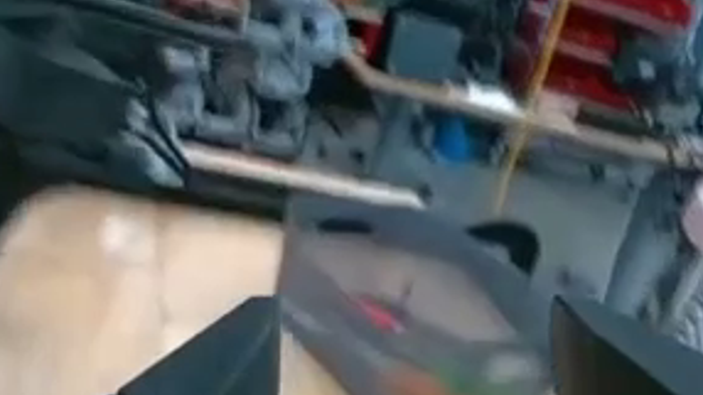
### Tell me whether the spot at (82,118) is closer to the camera than the spot at (647,136). Write 1 for yes and 0 for no.
1

### Can you tell how far the spot at (645,347) is from the camera in feet?
0.3ft or so.

### Which object has the greater depth, the spot at (455,52) or the spot at (578,376)?
It would be the spot at (455,52).

### Could you estimate how far the spot at (465,18) is from the camera in feet?
Estimated at 8.2ft.

